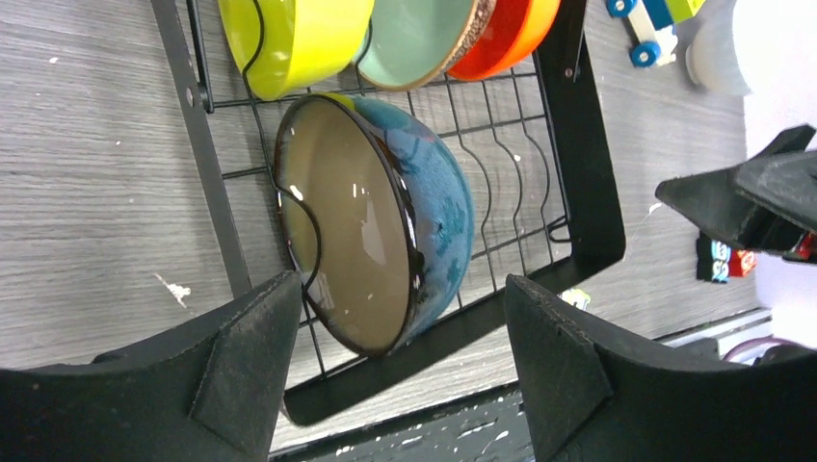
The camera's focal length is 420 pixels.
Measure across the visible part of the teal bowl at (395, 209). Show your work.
True size ≈ 10.0 cm
Edges: (348, 97), (409, 340)
Size in pixels = sqrt((409 - 348)^2 + (340 - 97)^2) = 251 px
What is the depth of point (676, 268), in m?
0.510
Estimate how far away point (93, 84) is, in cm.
20.8
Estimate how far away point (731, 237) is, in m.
0.303
